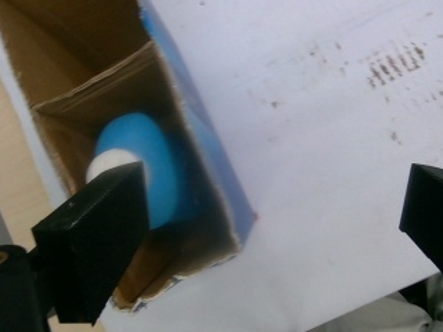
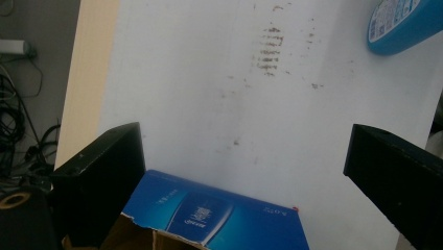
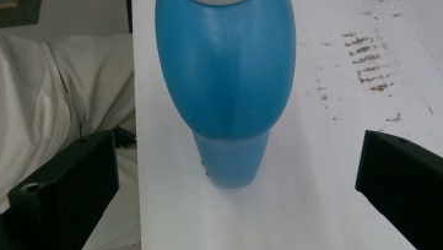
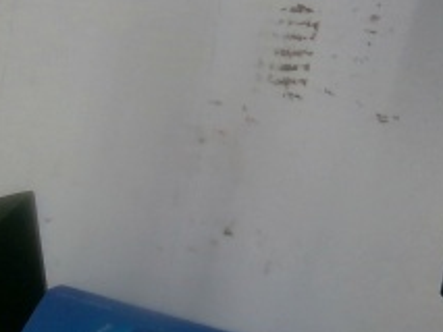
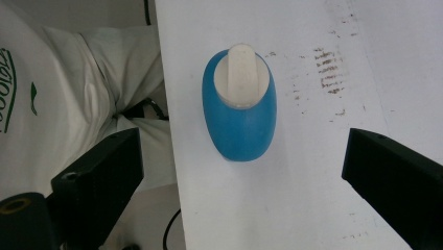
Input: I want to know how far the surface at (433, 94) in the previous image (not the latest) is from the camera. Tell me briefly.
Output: The surface at (433, 94) in the previous image (not the latest) sits about 13.5 inches away.
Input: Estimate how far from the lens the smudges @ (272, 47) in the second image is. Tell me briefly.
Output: Around 13.4 inches.
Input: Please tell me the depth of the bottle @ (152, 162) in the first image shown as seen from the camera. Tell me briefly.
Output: I'd estimate 8.0 inches.
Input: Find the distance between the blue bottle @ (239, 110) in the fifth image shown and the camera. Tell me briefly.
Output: Around 5.5 inches.
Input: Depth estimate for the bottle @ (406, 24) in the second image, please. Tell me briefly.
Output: Estimated at 9.0 inches.
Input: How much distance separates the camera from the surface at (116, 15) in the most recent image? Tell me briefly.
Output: It's 42.6 inches away.
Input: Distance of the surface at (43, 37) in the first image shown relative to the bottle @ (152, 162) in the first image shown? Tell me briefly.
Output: Roughly 6.8 inches in a straight line.
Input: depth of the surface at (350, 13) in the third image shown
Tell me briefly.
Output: The depth is 11.8 inches.
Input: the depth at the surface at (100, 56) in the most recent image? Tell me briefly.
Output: Somewhere near 18.2 inches.
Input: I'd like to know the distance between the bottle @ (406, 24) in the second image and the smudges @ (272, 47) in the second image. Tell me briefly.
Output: Just about 6.3 inches.
